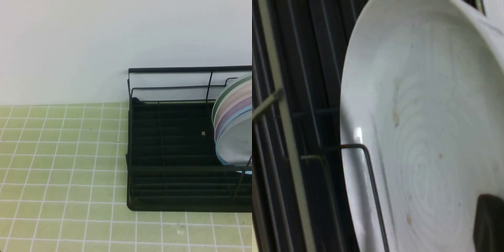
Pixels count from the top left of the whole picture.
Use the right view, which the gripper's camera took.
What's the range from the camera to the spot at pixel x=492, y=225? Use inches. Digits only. 3.6
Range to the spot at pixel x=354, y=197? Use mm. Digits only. 223
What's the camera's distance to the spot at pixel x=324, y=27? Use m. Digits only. 0.272
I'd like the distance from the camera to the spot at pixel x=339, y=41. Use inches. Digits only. 10.9
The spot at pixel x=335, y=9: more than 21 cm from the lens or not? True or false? true
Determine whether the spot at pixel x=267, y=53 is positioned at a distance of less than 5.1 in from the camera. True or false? false
